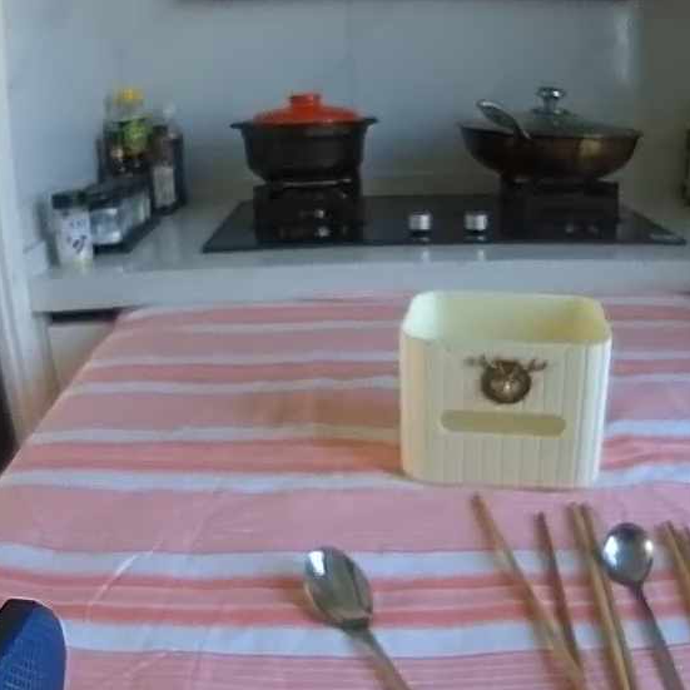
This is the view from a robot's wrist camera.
Out of the cream utensil holder at [501, 375] and the steel spoon at [333, 577], the one further from the camera is the cream utensil holder.
The direct distance between the gas stove at [284, 216] and the steel spoon at [333, 577] works out to 34.5 inches.
In this image, the depth of the gas stove is roughly 48.8 inches.
